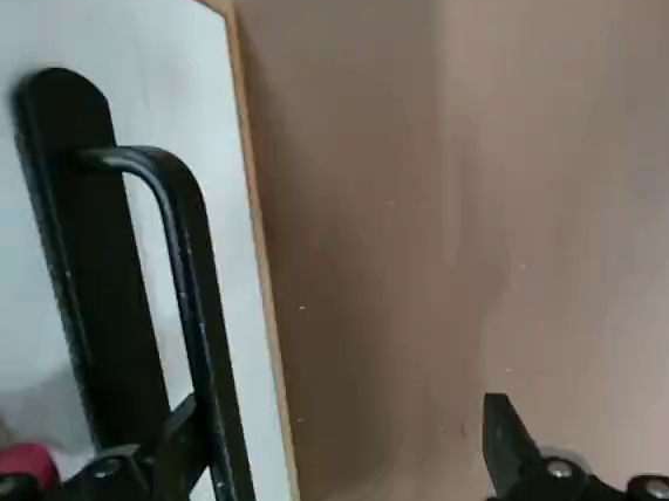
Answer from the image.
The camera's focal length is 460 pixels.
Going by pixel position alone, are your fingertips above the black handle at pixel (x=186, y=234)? nope
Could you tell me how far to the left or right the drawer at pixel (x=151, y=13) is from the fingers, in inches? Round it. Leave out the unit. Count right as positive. -3
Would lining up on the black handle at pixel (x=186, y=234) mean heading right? nope
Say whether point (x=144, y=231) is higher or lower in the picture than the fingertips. higher
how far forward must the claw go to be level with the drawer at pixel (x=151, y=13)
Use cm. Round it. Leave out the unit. 4
